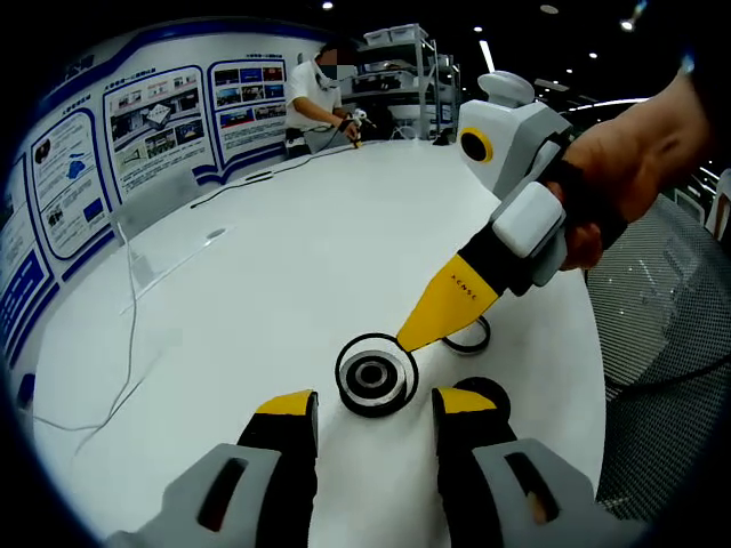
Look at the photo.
> i need the depth for the wheel at 376,378
Give it in mm. A rough figure will do. Leave out the unit.
140
> i need the depth for the person at 314,96
Give it in mm. A rough figure will do. Leave out the unit.
1127
> i need the depth for pixel 575,322
Give it in mm. A rough figure will do. Leave out the unit.
171
> i need the depth for pixel 482,163
Give it in mm. A rough figure will do. Leave out the unit.
144
